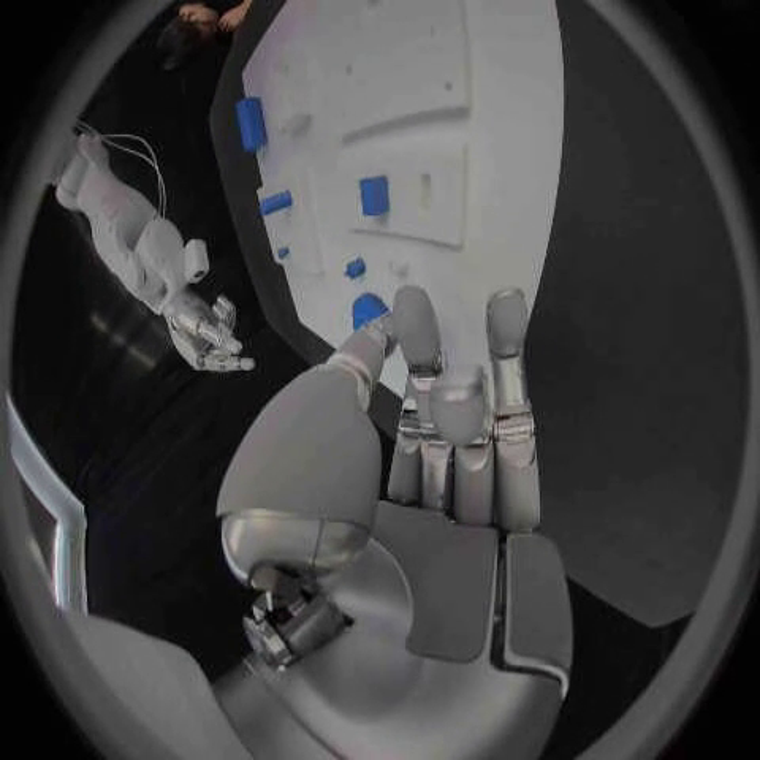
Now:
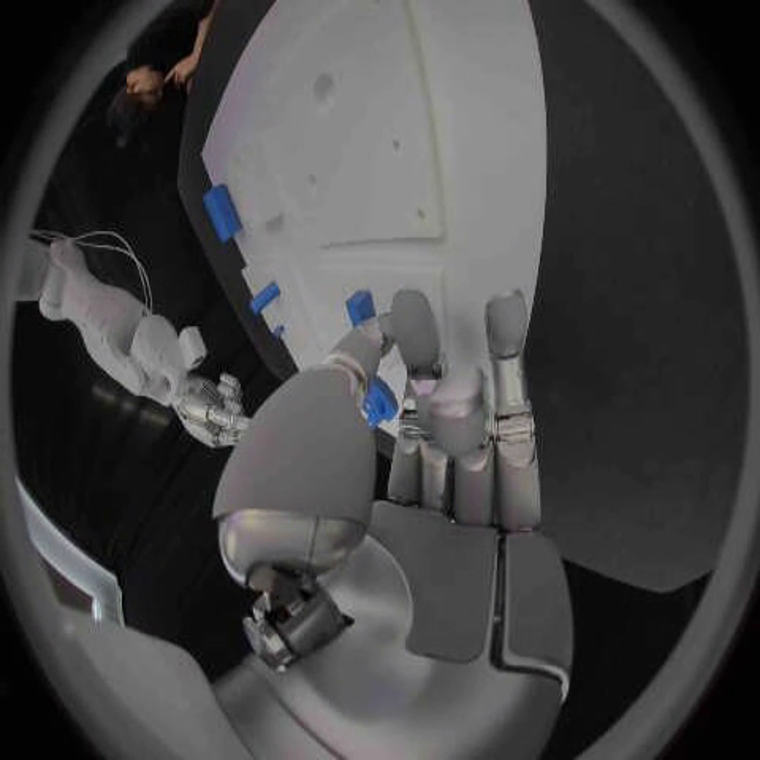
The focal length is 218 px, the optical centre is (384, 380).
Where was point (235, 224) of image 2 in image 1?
[260, 135]
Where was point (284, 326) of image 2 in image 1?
[288, 250]
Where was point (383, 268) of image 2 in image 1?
[404, 155]
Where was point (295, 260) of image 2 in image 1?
[313, 163]
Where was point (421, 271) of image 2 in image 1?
[443, 154]
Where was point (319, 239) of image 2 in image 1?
[342, 135]
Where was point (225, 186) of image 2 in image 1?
[258, 98]
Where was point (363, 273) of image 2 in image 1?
[381, 164]
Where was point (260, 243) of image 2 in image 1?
[281, 152]
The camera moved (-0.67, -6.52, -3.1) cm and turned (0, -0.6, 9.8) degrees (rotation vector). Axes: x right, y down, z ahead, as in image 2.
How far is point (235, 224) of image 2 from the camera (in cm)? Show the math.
Match in image 1: (260, 135)
Lens distortion: too large to triangulate
Depth ≈ 21.8 cm
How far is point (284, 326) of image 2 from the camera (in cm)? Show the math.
Match in image 1: (288, 250)
Lens distortion: too large to triangulate
Depth ≈ 31.6 cm
